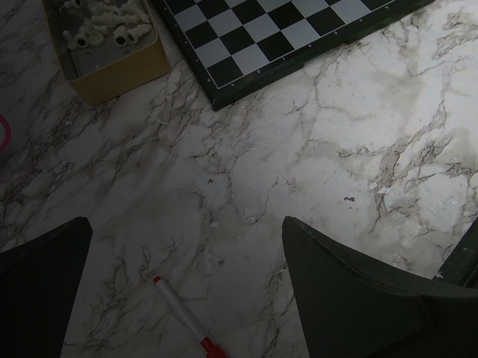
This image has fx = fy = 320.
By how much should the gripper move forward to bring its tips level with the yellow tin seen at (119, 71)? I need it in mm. Still 248 millimetres.
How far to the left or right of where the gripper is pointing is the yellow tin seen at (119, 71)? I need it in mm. Roughly 82 millimetres left.
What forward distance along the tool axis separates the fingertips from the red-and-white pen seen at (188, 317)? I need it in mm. 14 millimetres along the approach axis.
